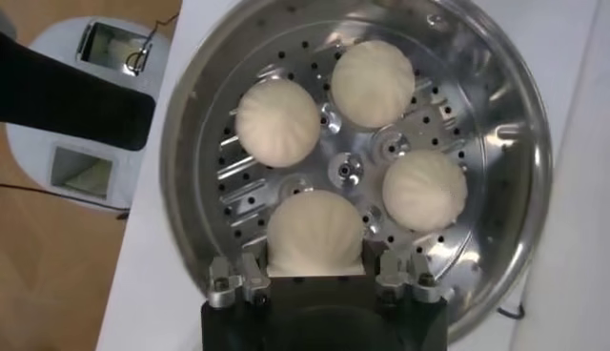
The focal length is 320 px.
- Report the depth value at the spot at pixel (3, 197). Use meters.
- about 1.143 meters
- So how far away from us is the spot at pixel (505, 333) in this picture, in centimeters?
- about 46.9 centimeters
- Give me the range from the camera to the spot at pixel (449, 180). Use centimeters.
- about 26.6 centimeters
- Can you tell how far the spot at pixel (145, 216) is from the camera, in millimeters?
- about 443 millimeters
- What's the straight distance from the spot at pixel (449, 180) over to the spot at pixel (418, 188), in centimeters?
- about 2.7 centimeters
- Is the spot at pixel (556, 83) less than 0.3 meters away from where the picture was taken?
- no
